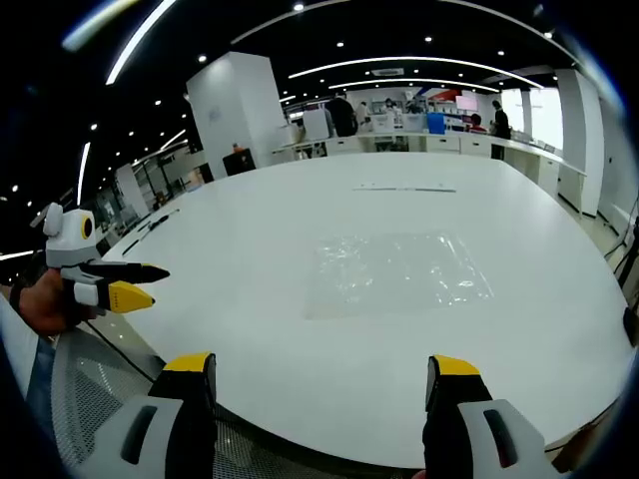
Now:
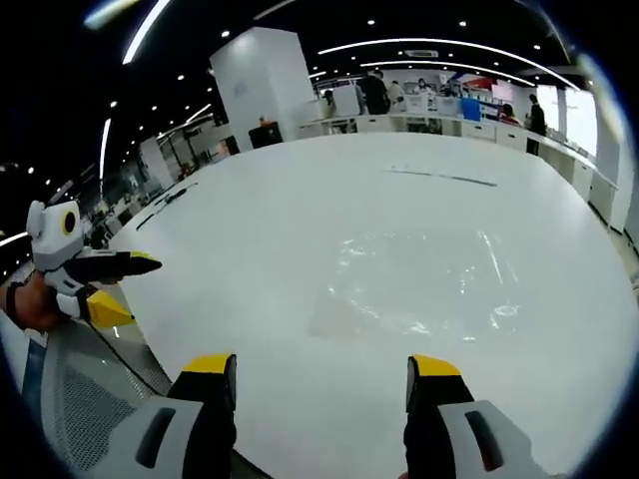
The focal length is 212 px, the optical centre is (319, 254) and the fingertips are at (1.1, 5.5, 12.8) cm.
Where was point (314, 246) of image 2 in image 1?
[297, 254]
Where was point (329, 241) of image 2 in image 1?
[308, 250]
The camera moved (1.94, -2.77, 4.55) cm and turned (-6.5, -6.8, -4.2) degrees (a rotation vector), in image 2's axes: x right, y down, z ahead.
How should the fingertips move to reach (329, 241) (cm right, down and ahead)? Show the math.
In image 1: (308, 250)
Lens distortion: small
Corrected for the turn = (308, 250) rotated by (6.5, 6.8, 4.2) degrees = (334, 226)
Disparity in y = 226 - 241 = -15 px
Pixels from centre = 226 - 254 = -28 px
Depth = (focal length · move down - pixels from centre · move ahead) / disparity = (212 · (-2.77) - (-28) · 4.55) / (-15) = (-587.24 - (-127.4)) / (-15) = -459.84 / (-15) = 30.7 cm
Right of the camera = (x - centre x) · depth / focal length = (329 - 319) · 30.7 / 212 = 1.4 cm
Down from the camera = (y - centre y) · depth / focal length = (241 - 254) · 30.7 / 212 = -1.9 cm
Offset = (right, down, depth) - fingertips = (1.4, -1.9, 30.7) - (1.1, 5.5, 12.8) = (0.3, -7.4, 17.9) cm
Between the fingers? no
